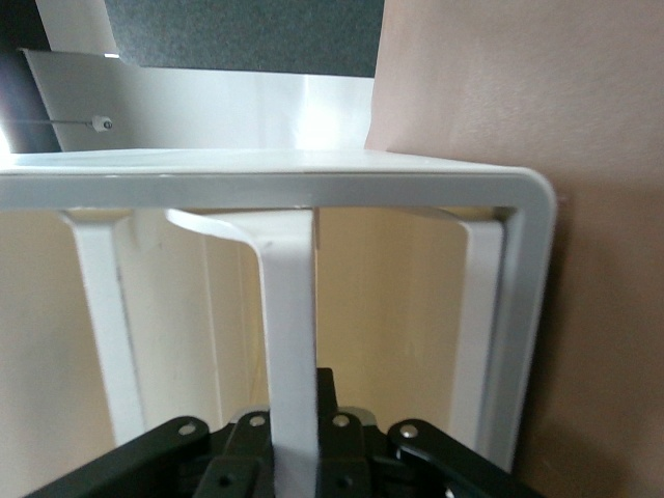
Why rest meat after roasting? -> Resting helps the meat keep its juices when it is cut.
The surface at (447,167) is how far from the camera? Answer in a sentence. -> Its depth is about 0.131 meters.
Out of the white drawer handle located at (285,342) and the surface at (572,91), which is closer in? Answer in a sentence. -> The white drawer handle located at (285,342) is nearer the lens.
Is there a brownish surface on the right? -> Yes, a brownish surface fills the right side.
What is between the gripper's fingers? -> A white upright bar
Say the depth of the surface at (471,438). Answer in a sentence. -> I'd estimate 0.162 meters.
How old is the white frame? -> Can't tell from the photo
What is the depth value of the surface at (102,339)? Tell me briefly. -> Looks like 0.143 meters.
